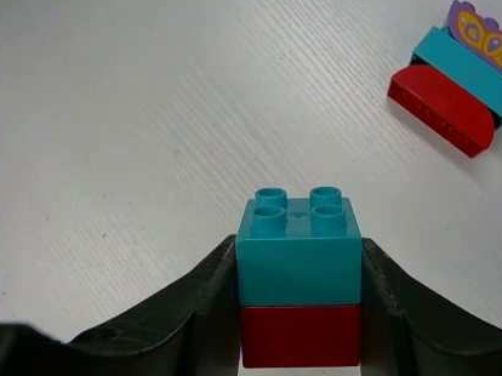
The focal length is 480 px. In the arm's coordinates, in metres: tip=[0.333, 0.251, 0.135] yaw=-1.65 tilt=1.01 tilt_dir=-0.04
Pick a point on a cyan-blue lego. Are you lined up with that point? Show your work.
Cyan-blue lego: pixel (298, 245)
Going straight down, the gripper lands at: (299, 246)
Offset right in the picture ≈ 0.002 m
Offset up in the picture ≈ 0.000 m
Picture right, in the arm's axes = (cos(yaw), sin(yaw)) = (cos(-1.65), sin(-1.65)) = (-0.079, -0.997)
Picture up, in the arm's axes = (-sin(yaw), cos(yaw)) = (0.997, -0.079)
Move = offset right × picture right + offset up × picture up = 0.002 × (-0.079, -0.997) + 0.000 × (0.997, -0.079) = (0.000, -0.002) m
Target = tip + move = (0.333, 0.251) + (0.000, -0.002) = (0.333, 0.249) m
Distance to move = √(0.000² + (-0.002)²) = 0.002 m
Lined up (within 0.02 m)? 0.002 < 0.02, so yes
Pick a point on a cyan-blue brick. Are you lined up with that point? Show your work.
Cyan-blue brick: pixel (498, 91)
Going straight down, the gripper lands at: (299, 246)
Offset right in the picture ≈ 0.097 m
Offset up in the picture ≈ 0.081 m
Picture right, in the arm's axes = (cos(yaw), sin(yaw)) = (cos(-1.65), sin(-1.65)) = (-0.079, -0.997)
Picture up, in the arm's axes = (-sin(yaw), cos(yaw)) = (0.997, -0.079)
Move = offset right × picture right + offset up × picture up = 0.097 × (-0.079, -0.997) + 0.081 × (0.997, -0.079) = (0.073, -0.103) m
Target = tip + move = (0.333, 0.251) + (0.073, -0.103) = (0.406, 0.148) m
Distance to move = √(0.073² + (-0.103)²) = 0.126 m
Lined up (within 0.02 m)? 0.126 ≥ 0.02, so no
